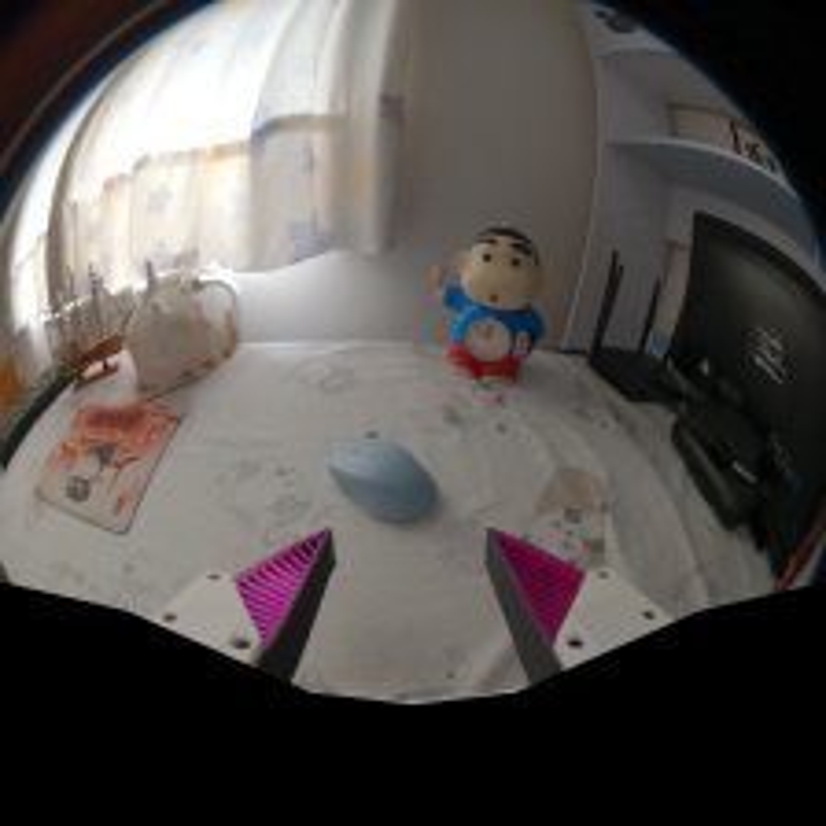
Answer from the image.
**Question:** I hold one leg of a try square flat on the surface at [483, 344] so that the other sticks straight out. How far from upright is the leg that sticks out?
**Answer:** Roughly 86 deg

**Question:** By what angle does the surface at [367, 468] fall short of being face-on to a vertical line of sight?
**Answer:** Roughly 13 deg

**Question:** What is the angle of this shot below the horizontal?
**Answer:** Roughly 37 deg

